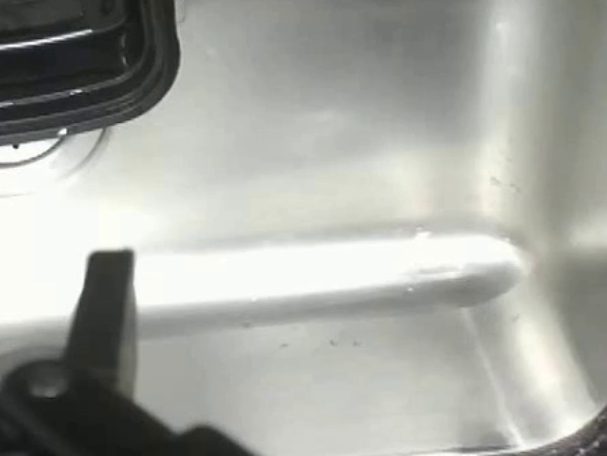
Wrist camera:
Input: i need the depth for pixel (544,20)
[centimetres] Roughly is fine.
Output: Its depth is about 46 cm.
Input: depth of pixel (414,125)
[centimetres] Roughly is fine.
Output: Close to 51 cm.
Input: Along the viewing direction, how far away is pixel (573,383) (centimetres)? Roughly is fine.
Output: Close to 48 cm.
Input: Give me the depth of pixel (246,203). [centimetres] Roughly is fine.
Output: Looks like 52 cm.
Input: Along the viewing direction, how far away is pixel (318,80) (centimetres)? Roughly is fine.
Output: Pixel (318,80) sits about 48 cm away.
